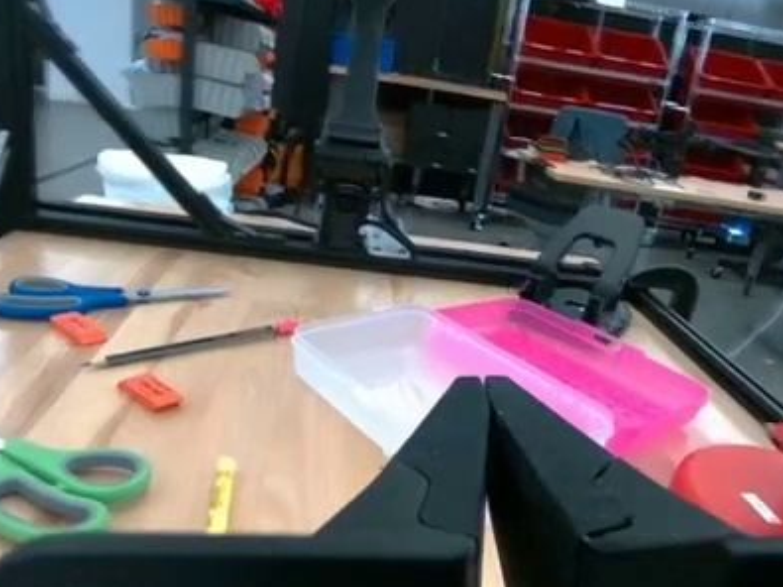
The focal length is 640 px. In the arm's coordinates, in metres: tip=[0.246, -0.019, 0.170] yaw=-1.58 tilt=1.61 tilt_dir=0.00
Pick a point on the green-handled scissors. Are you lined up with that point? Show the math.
Green-handled scissors: at (24, 469)
Where the gripper would land if lowered vertically: below the picture
Gap right in the picture ≈ -0.197 m
Gap up in the picture ≈ 0.192 m
Picture right, in the arm's axes = (cos(yaw), sin(yaw)) = (cos(-1.58), sin(-1.58)) = (-0.009, -1.000)
Picture up, in the arm's axes = (-sin(yaw), cos(yaw)) = (1.000, -0.009)
Move = gap right · picture right + gap up · picture up = -0.197 · (-0.009, -1.000) + 0.192 · (1.000, -0.009) = (0.194, 0.195) m
New position = tip + move = (0.246, -0.019) + (0.194, 0.195) = (0.440, 0.176) m
Length of the move = √(0.194² + 0.195²) = 0.275 m
Lined up (within 0.02 m)? 0.275 ≥ 0.02, so no
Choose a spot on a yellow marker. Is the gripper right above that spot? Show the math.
Yellow marker: at (226, 467)
Where the gripper would land if lowered vertically: below the picture
Gap right in the picture ≈ -0.095 m
Gap up in the picture ≈ 0.214 m
Picture right, in the arm's axes = (cos(yaw), sin(yaw)) = (cos(-1.58), sin(-1.58)) = (-0.009, -1.000)
Picture up, in the arm's axes = (-sin(yaw), cos(yaw)) = (1.000, -0.009)
Move = gap right · picture right + gap up · picture up = -0.095 · (-0.009, -1.000) + 0.214 · (1.000, -0.009) = (0.215, 0.093) m
New position = tip + move = (0.246, -0.019) + (0.215, 0.093) = (0.461, 0.074) m
Length of the move = √(0.215² + 0.093²) = 0.234 m
Lined up (within 0.02 m)? 0.234 ≥ 0.02, so no
